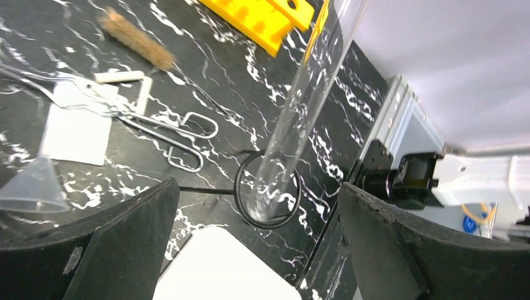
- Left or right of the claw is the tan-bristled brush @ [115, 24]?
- In this image, the tan-bristled brush @ [115, 24] sits on the gripper's left.
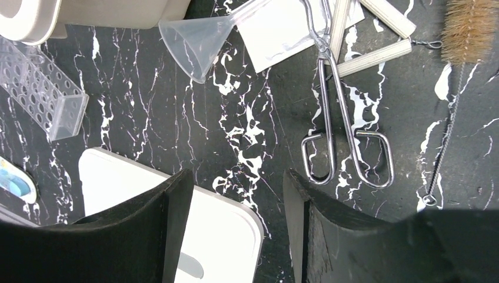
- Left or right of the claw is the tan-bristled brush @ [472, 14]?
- In this image, the tan-bristled brush @ [472, 14] sits on the gripper's right.
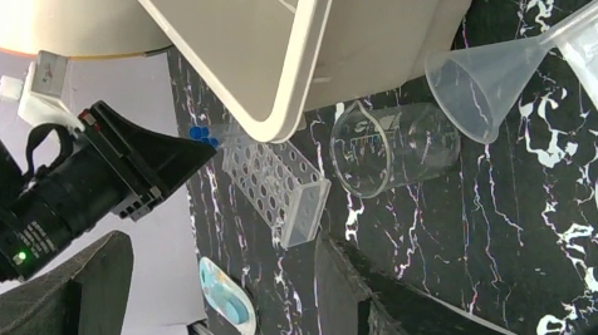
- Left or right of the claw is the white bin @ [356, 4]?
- In this image, the white bin @ [356, 4] sits on the gripper's right.
